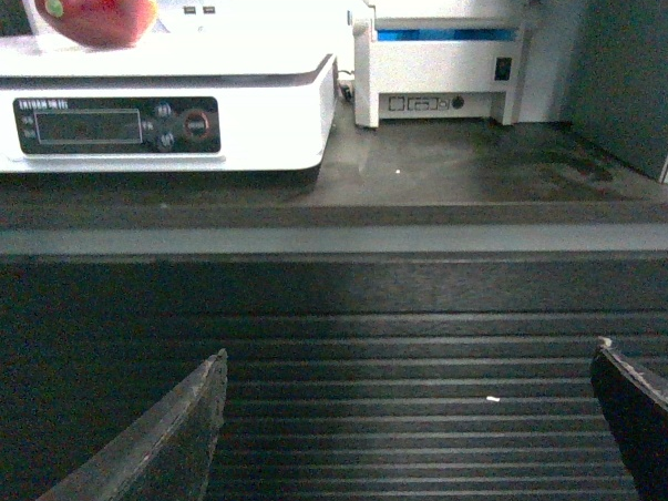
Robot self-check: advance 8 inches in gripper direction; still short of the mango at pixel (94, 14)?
Yes.
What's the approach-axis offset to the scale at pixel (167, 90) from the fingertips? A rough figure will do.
Around 9 inches.
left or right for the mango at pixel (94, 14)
Left.
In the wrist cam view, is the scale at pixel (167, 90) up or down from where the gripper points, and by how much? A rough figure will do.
1 inch up.
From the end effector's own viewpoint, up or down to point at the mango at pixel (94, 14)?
Up.
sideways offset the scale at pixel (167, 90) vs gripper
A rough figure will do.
5 inches left.
